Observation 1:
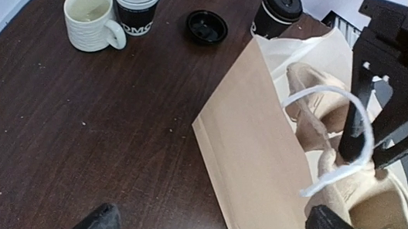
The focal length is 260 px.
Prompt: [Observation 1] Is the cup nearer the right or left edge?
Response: Left.

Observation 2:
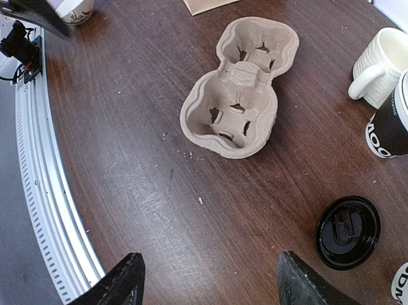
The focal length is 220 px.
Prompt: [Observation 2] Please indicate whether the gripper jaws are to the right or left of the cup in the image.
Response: Left.

